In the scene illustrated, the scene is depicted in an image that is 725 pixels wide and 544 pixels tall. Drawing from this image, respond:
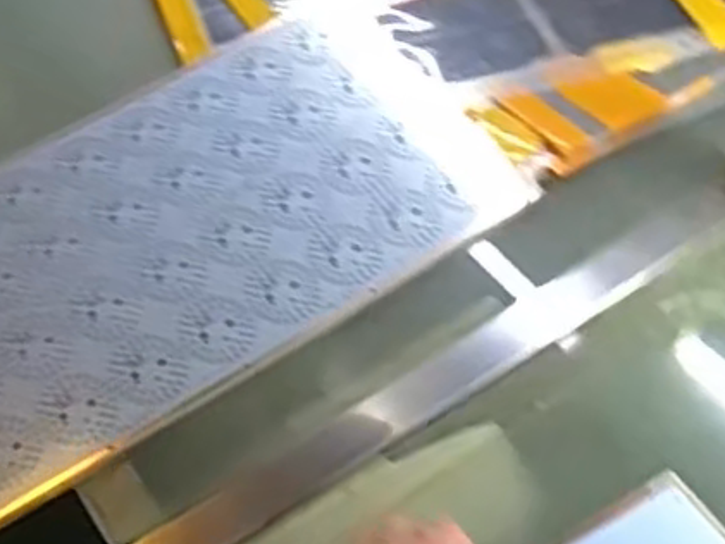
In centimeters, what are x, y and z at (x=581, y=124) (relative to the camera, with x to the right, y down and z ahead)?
(15.5, -10.9, 82.5)

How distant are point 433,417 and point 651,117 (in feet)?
0.999

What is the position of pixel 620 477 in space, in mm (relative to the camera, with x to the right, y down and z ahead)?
(145, 118, 686)

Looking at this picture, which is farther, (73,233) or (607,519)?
(73,233)

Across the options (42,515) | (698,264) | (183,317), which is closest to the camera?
(42,515)

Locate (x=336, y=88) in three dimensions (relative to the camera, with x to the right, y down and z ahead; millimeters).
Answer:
(-20, -143, 837)

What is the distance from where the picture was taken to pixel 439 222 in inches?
30.49

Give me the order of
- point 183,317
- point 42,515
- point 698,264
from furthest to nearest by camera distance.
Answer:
point 698,264, point 183,317, point 42,515

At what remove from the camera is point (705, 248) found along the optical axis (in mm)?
800

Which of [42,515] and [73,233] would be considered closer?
[42,515]

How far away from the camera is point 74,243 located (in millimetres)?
734

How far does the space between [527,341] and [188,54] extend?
1.123 ft

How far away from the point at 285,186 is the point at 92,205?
5.55 inches

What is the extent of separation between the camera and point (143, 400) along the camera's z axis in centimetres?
67.1

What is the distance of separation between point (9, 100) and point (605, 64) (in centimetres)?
52.0

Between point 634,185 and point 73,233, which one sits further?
point 634,185

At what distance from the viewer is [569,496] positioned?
0.672m

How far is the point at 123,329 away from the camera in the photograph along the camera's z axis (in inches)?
27.44

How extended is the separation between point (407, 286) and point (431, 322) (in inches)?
1.18

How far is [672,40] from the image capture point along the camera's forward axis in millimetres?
896

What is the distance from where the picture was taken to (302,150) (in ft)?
2.618

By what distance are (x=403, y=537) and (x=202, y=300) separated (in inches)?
9.09

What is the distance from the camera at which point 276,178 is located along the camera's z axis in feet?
2.570
